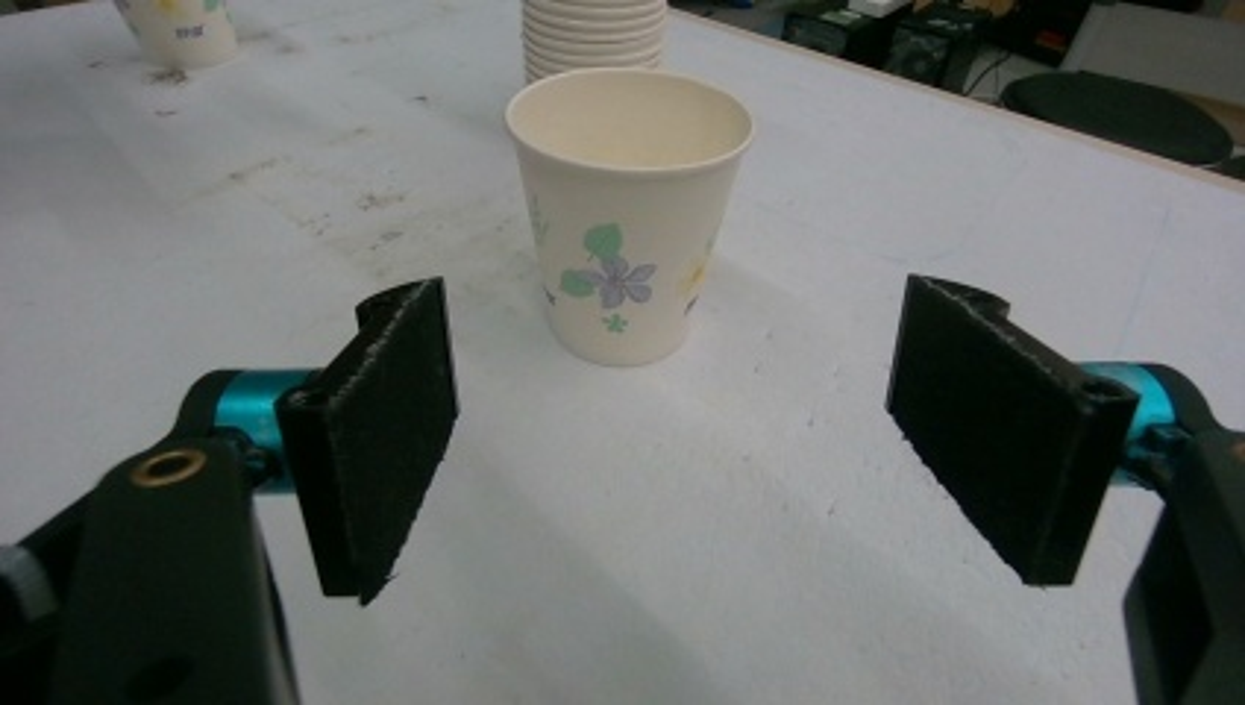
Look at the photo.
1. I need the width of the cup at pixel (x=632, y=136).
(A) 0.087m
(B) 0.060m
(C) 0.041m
B
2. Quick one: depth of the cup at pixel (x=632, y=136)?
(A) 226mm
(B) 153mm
A
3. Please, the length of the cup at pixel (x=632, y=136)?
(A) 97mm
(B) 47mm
A
